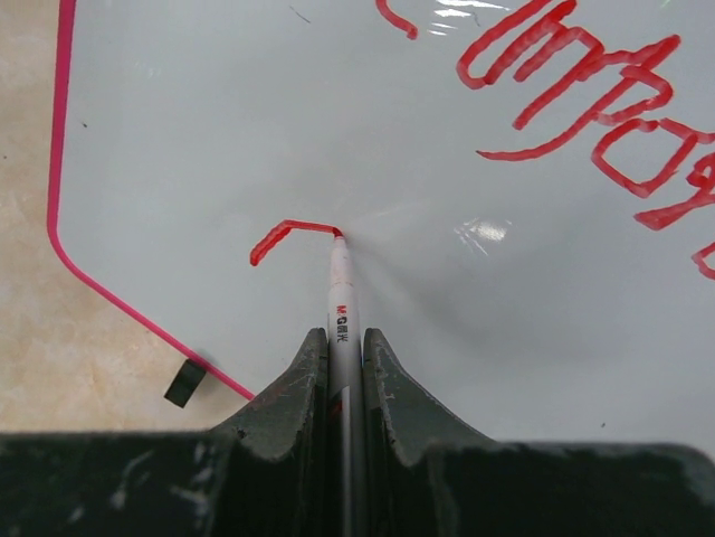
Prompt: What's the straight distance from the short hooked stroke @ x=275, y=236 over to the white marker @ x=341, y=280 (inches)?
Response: It's about 2.1 in.

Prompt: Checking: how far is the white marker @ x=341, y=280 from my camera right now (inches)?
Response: Maybe 6.3 in.

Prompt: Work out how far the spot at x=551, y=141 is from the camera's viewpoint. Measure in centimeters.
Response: It's about 14.6 cm away.

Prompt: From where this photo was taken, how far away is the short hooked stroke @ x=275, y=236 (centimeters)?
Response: 20.3 cm, roughly.

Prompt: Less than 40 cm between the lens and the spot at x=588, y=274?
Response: yes

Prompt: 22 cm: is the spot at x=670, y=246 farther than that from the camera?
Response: no

